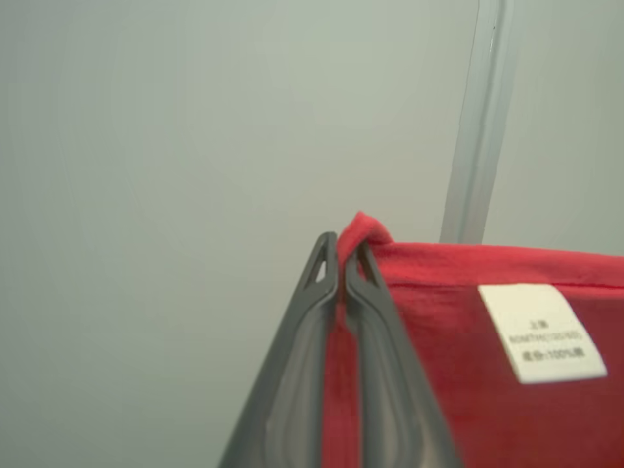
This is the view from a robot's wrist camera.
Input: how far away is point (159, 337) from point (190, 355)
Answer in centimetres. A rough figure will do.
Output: approximately 4 cm
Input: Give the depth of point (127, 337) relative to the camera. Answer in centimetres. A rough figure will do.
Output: approximately 39 cm
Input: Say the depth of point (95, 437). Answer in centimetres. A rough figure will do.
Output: approximately 42 cm
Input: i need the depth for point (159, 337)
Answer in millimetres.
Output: approximately 395 mm
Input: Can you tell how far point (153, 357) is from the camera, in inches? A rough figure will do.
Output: approximately 16 in
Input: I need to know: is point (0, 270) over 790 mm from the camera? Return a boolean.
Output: false
